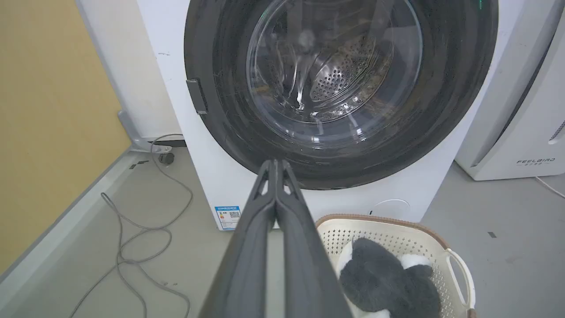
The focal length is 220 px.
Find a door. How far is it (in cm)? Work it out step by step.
Location: (220, 66)
Edges: (190, 94), (476, 94)
Size in the image = 476 - 190 = 286 px
True size ≈ 48.5 cm
Distance = focal length × true size / size in the image = 220 × 48.5 / 286 = 37.3 cm
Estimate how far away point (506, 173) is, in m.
0.73
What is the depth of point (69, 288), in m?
0.58
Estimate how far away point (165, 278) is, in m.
0.59
